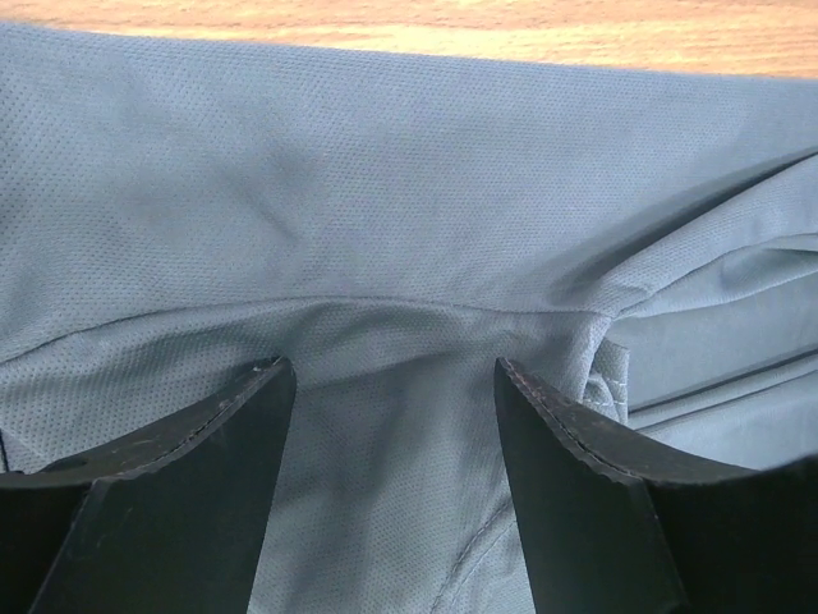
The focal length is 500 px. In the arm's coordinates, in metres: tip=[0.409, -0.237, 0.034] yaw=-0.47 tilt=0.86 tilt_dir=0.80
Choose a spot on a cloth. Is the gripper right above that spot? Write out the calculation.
Cloth: at (396, 223)
Going straight down, the gripper lands at: (380, 361)
Offset right in the image ≈ 0.006 m
Offset up in the image ≈ 0.044 m
Image right, in the arm's axes = (cos(yaw), sin(yaw)) = (cos(-0.47), sin(-0.47)) = (0.892, -0.453)
Image up, in the arm's axes = (-sin(yaw), cos(yaw)) = (0.453, 0.892)
Move = offset right × image right + offset up × image up = 0.006 × (0.892, -0.453) + 0.044 × (0.453, 0.892) = (0.025, 0.037) m
Goal = tip + move = (0.409, -0.237) + (0.025, 0.037) = (0.434, -0.200) m
Distance to move = √(0.025² + 0.037²) = 0.045 m
Lined up (within 0.02 m)? 0.045 ≥ 0.02, so no
